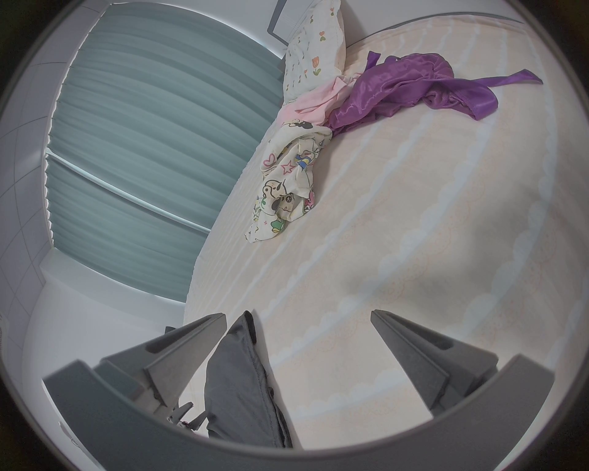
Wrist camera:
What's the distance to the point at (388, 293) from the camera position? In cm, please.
12.1
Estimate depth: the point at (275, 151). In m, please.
0.219
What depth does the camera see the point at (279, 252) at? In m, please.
0.280
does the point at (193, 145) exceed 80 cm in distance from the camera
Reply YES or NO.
YES
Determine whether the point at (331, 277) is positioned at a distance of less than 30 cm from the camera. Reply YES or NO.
YES
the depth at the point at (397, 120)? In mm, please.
172
